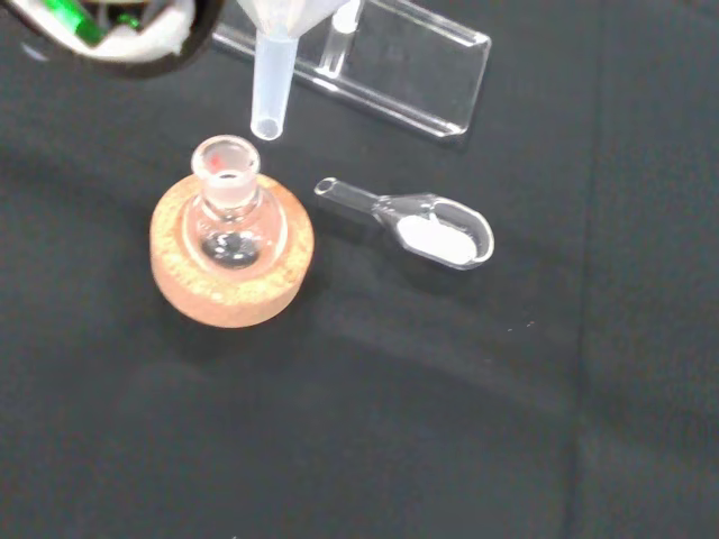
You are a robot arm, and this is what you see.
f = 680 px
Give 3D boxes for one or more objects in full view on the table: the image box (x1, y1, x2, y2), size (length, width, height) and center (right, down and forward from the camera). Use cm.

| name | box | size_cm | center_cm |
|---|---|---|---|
| glass weighing scoop | [315, 177, 494, 271] | [10.6, 3.0, 2.5] | [2.6, -2.8, 39.0] |

